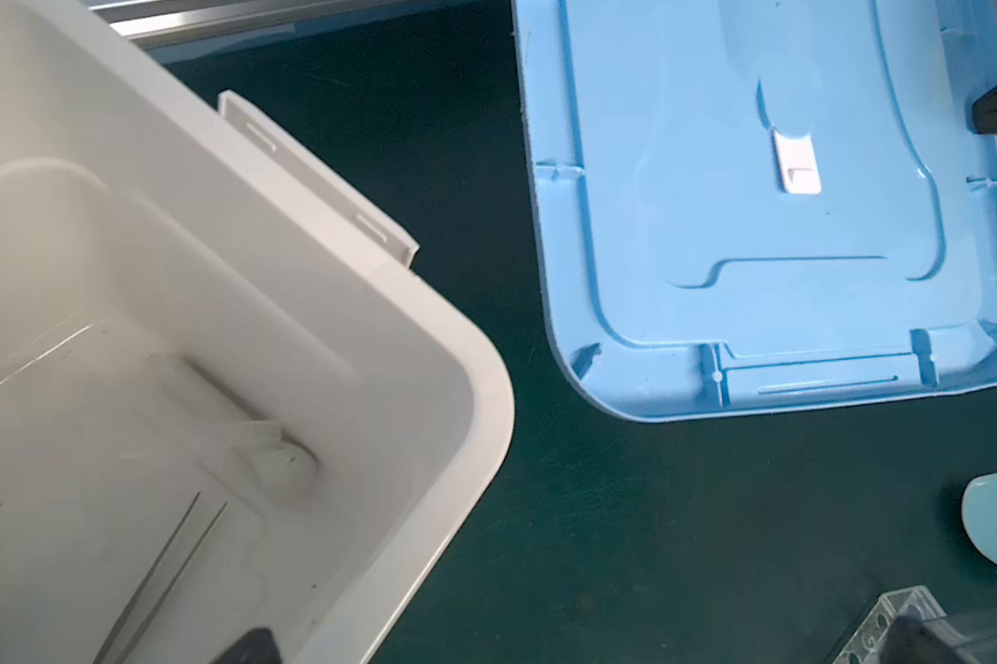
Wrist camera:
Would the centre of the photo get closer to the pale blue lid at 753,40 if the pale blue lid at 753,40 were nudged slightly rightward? no
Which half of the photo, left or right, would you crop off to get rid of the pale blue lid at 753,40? right
